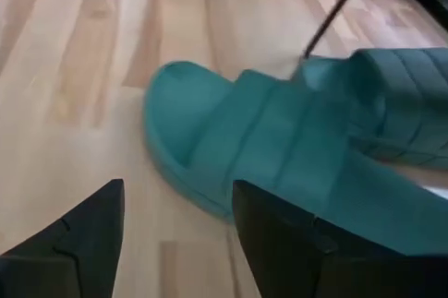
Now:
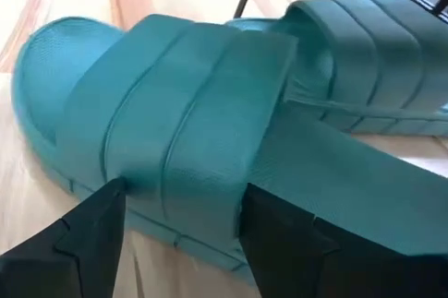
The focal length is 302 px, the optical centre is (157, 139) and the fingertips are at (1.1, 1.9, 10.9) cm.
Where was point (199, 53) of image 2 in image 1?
[286, 113]
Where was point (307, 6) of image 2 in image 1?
[369, 56]
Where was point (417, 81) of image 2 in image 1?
out of view
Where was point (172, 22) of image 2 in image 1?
[262, 81]
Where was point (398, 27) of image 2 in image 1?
[446, 84]
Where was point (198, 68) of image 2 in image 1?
[287, 125]
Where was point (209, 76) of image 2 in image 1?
[295, 132]
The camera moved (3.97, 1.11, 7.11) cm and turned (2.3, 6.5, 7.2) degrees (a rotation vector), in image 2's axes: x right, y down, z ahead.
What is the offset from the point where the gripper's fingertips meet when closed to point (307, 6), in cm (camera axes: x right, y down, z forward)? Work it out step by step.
In image 1: (369, 56)
Lens distortion: small
Corrected for the turn = (369, 56) rotated by (-2.3, -6.5, -7.2) degrees = (309, 52)
Disparity in y = 52 - 6 = 46 px
Pixels from centre = 52 - 139 = -87 px
Depth = (focal length × move down - pixels from centre × move ahead) / disparity = (302 × 1.11 - (-87) × 7.11) / 46 = (335.22 - (-618.57)) / 46 = 953.79 / 46 = 20.7 cm
Right of the camera = (x - centre x) × depth / focal length = (307 - 157) × 20.7 / 302 = 10.3 cm
Down from the camera = (y - centre y) × depth / focal length = (6 - 139) × 20.7 / 302 = -9.1 cm
Offset = (right, down, depth) - fingertips = (10.3, -9.1, 20.7) - (1.1, 1.9, 10.9) = (9.2, -11.0, 9.8) cm
If I closed now, would that point be between the fingertips? no
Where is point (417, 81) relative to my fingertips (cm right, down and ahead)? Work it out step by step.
In image 1: out of view, so can't triangulate
Depth ≈ 17.3 cm
Right of the camera ≈ 15.1 cm
Down from the camera ≈ -3.4 cm
Offset = (right, down, depth) - fingertips = (15.1, -3.4, 17.3) - (1.1, 1.9, 10.9) = (14.0, -5.3, 6.4) cm
If I closed now, would that point be between the fingertips? no
